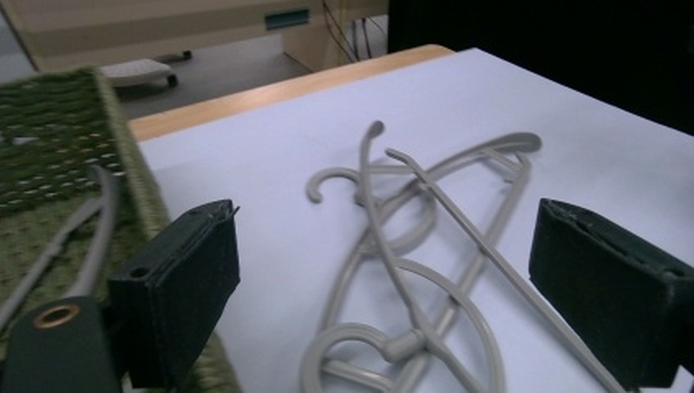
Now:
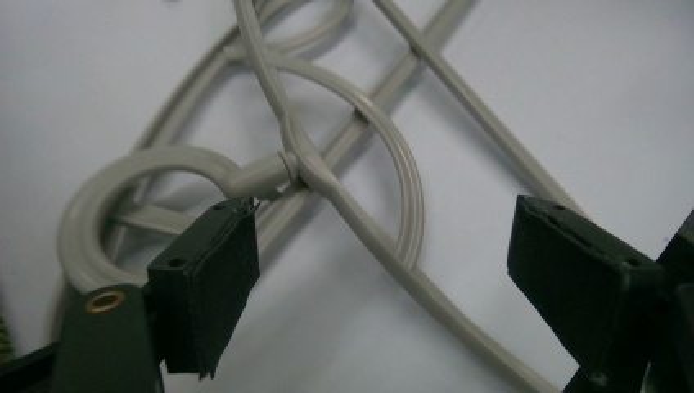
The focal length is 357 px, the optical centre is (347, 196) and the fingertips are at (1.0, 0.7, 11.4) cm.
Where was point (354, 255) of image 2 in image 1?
out of view
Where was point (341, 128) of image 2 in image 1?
[442, 308]
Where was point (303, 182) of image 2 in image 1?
[426, 348]
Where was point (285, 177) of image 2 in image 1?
[418, 346]
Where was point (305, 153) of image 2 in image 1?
[427, 329]
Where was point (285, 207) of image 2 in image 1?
[416, 364]
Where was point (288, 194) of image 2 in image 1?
[417, 355]
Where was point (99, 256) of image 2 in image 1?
out of view
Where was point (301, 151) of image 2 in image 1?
[425, 328]
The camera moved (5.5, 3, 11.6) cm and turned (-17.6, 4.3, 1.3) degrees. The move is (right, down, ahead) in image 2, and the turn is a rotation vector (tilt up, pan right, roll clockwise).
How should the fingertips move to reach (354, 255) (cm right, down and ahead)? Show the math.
Match in image 1: out of view, so can't triangulate
Depth: about 15.2 cm
Right of the camera = (x - centre x) * depth / focal length = (354 - 347) * 15.2 / 357 = 0.3 cm
Down from the camera = (y - centre y) * depth / focal length = (255 - 196) * 15.2 / 357 = 2.5 cm
From the fingertips = (right, down, depth) - fingertips = (0.3, 2.5, 15.2) - (1.0, 0.7, 11.4) = (-0.7, 1.8, 3.8) cm
Between the fingers? no
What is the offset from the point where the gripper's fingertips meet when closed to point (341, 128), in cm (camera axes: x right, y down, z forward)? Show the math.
Match in image 1: (442, 308)
Lens distortion: small
Without the rotation = (442, 308) rotated by (17.6, -4.3, -1.3) degrees = (411, 192)
Disparity in x = 411 - 341 = 70 px
Pixels from centre = 411 - 347 = 64 px
Depth = (focal length * move right - pixels from centre * move ahead) / disparity = (357 * 5.5 - 64 * 11.6) / 70 = (1963.5 - 742.4) / 70 = 1221.1 / 70 = 17.4 cm
Right of the camera = (x - centre x) * depth / focal length = (341 - 347) * 17.4 / 357 = -0.3 cm
Down from the camera = (y - centre y) * depth / focal length = (128 - 196) * 17.4 / 357 = -3.3 cm
From the fingertips = (right, down, depth) - fingertips = (-0.3, -3.3, 17.4) - (1.0, 0.7, 11.4) = (-1.3, -4.0, 6.0) cm
Between the fingers? no
